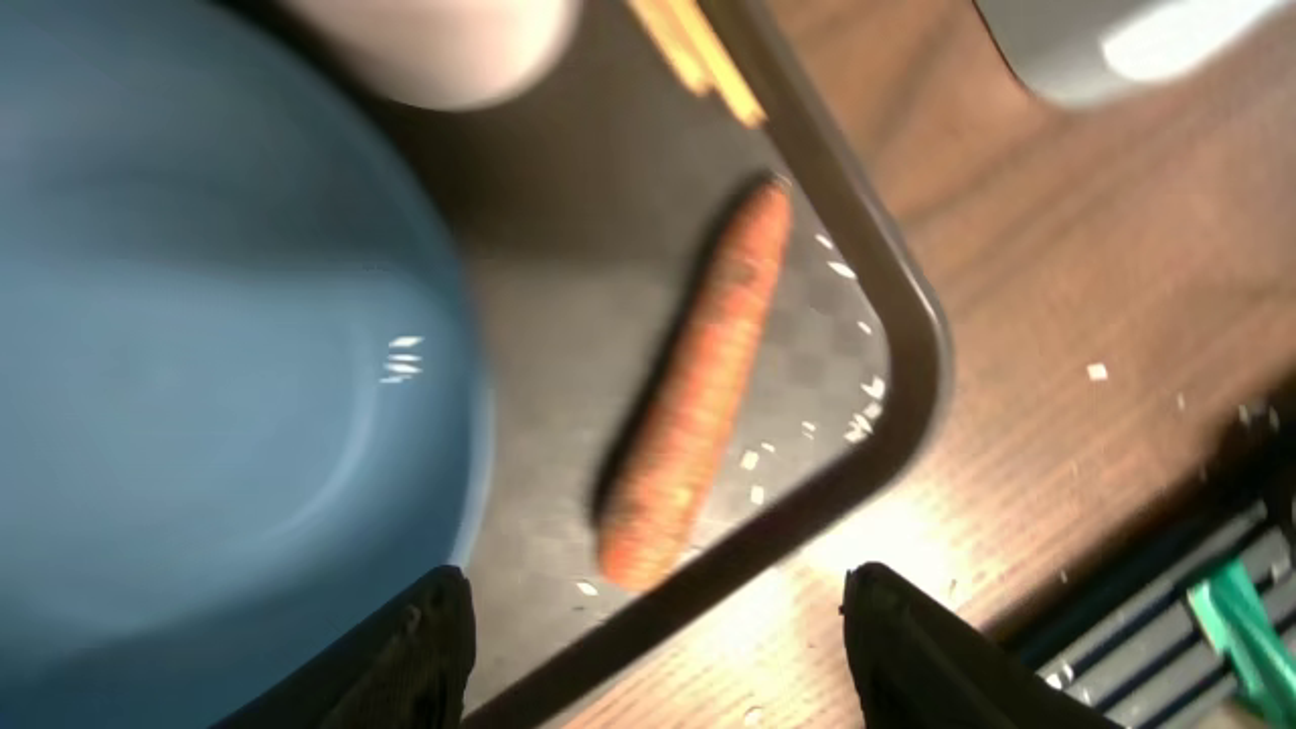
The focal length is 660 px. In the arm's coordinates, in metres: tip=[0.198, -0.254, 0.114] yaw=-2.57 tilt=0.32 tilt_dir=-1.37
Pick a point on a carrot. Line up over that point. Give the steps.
Carrot: at (677, 448)
Spot straight below the gripper: (605, 412)
Error right in the picture ≈ 0.020 m
Error up in the picture ≈ -0.006 m
Picture right, in the arm's axes = (cos(yaw), sin(yaw)) = (cos(-2.57), sin(-2.57)) = (-0.841, -0.541)
Picture up, in the arm's axes = (-sin(yaw), cos(yaw)) = (0.541, -0.841)
Move = error right × picture right + error up × picture up = 0.020 × (-0.841, -0.541) + (-0.006) × (0.541, -0.841) = (-0.020, -0.006) m
Goal = tip + move = (0.198, -0.254) + (-0.020, -0.006) = (0.178, -0.260) m
Distance to move = √((-0.020)² + (-0.006)²) = 0.021 m
Already lined up (within 0.02 m)? 0.021 ≥ 0.02, so no
